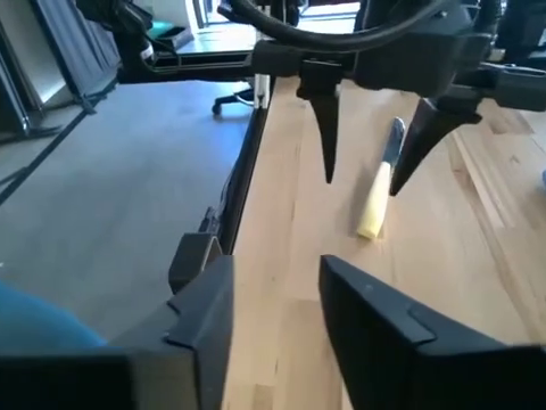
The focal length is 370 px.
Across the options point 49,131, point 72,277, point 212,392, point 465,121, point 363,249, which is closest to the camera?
point 212,392

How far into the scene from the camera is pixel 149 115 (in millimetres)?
2398

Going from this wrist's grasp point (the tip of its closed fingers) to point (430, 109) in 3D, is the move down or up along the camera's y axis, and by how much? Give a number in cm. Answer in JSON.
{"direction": "up", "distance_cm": 8.2}

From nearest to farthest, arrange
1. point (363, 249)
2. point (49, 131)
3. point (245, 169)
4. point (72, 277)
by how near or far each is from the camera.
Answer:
point (363, 249) < point (245, 169) < point (72, 277) < point (49, 131)

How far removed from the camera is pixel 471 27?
0.567 ft

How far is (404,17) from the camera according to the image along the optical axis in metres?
0.170

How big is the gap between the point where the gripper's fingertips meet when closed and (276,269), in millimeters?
211

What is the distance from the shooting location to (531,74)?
0.734ft

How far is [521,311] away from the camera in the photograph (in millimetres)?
276

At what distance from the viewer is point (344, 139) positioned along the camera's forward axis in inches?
18.06

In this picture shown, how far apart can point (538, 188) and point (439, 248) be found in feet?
0.440

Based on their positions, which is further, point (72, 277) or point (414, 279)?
point (72, 277)

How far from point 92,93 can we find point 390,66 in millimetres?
3048

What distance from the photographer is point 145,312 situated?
124.1cm

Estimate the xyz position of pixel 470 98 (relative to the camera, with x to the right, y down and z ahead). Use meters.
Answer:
(0.124, -0.067, 0.241)

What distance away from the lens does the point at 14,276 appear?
4.660 feet

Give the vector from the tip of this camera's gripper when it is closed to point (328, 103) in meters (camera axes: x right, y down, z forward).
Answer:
(0.034, -0.087, 0.143)

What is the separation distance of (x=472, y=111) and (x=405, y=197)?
0.145m

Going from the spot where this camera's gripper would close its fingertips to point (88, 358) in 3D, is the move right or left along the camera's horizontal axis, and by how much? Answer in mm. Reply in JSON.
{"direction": "left", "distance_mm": 20}

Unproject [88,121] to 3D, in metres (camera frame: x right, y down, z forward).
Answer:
(-1.255, -0.568, 2.412)

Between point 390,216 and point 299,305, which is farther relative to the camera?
point 390,216

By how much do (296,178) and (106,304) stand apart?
1.136 metres

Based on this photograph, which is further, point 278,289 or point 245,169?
point 245,169

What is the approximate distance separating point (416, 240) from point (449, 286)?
1.96 inches

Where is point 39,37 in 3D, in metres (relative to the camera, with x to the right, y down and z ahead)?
(-1.697, -1.219, 2.540)

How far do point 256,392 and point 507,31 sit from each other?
59.8cm

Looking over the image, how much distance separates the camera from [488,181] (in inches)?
15.07
